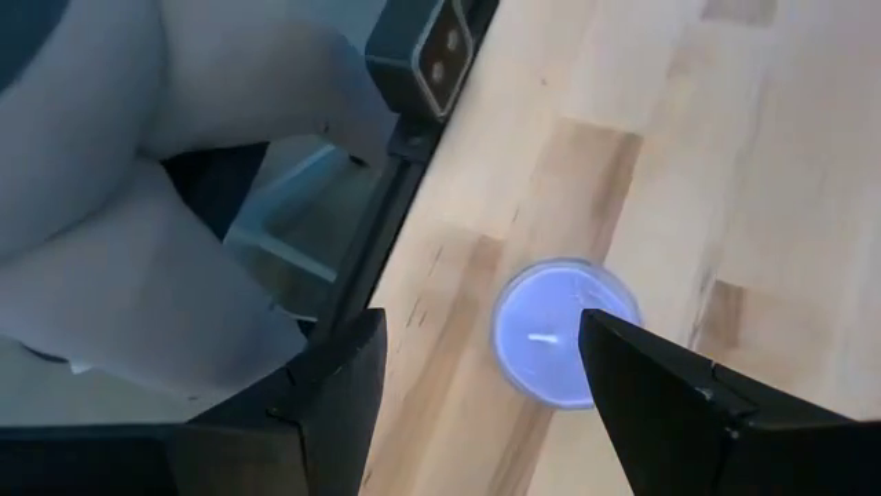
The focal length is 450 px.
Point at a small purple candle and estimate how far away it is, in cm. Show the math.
Location: (562, 335)
Edge pixels: (523, 390), (595, 264)
Apparent size = sqrt((595 - 523)^2 + (390 - 264)^2) = 145 px
Physical size ≈ 5.2 cm
Depth = focal length * physical size / apparent size = 450 * 5.2 / 145 = 16.1 cm
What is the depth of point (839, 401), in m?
0.17
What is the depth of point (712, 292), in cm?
18.4
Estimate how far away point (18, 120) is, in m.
0.39
